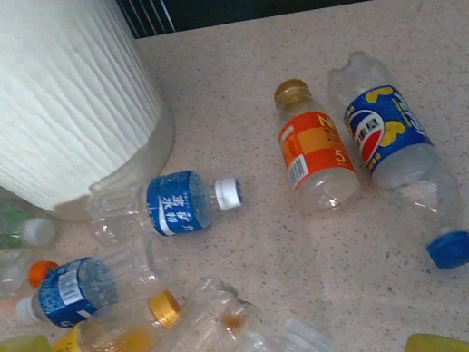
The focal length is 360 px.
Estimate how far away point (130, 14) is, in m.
0.60
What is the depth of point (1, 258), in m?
0.39
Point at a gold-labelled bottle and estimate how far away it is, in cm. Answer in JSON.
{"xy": [321, 171], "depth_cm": 30.5}
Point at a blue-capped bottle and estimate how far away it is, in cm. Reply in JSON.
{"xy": [404, 163], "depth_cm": 28.9}
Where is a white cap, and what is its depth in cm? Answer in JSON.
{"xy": [229, 192], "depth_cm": 34.6}
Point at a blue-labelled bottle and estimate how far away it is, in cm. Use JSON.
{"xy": [127, 272], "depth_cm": 32.1}
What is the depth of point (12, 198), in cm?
52.1
